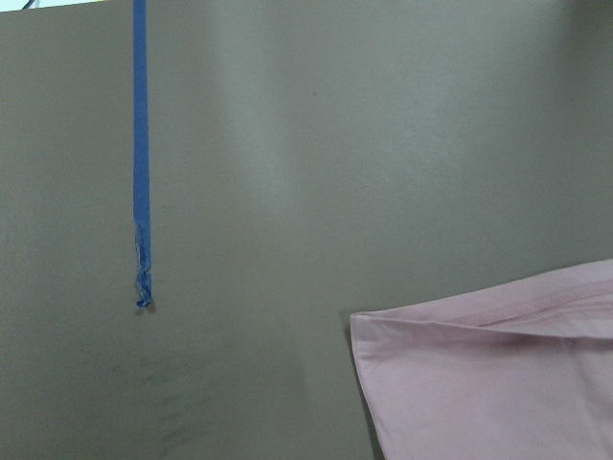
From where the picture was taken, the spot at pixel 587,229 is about 0.275 meters away.
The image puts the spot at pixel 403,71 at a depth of 0.323 meters.
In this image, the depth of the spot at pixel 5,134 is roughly 0.299 meters.
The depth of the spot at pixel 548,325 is 0.250 meters.
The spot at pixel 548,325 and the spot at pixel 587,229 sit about 0.070 meters from each other.
